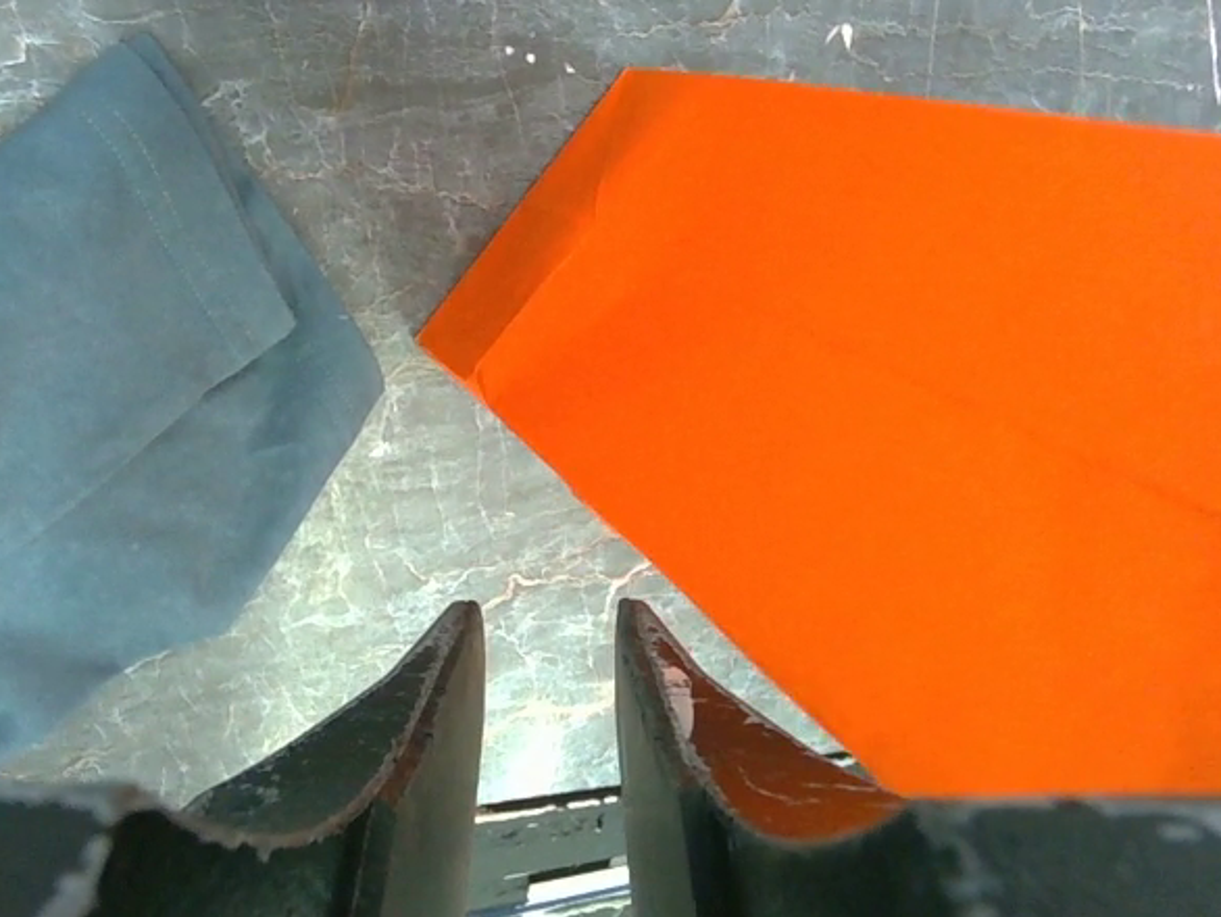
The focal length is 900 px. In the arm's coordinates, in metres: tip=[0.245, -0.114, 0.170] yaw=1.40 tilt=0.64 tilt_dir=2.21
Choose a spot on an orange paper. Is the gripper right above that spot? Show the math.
Orange paper: pixel (963, 369)
Spot straight below the gripper: (323, 378)
Offset right in the picture ≈ 0.070 m
Offset up in the picture ≈ 0.036 m
Picture right, in the arm's axes = (cos(yaw), sin(yaw)) = (cos(1.40), sin(1.40)) = (0.170, 0.985)
Picture up, in the arm's axes = (-sin(yaw), cos(yaw)) = (-0.985, 0.170)
Move = offset right × picture right + offset up × picture up = 0.070 × (0.170, 0.985) + 0.036 × (-0.985, 0.170) = (-0.024, 0.075) m
Target = tip + move = (0.245, -0.114) + (-0.024, 0.075) = (0.221, -0.039) m
Length of the move = √((-0.024)² + 0.075²) = 0.079 m
Lined up (within 0.02 m)? 0.079 ≥ 0.02, so no
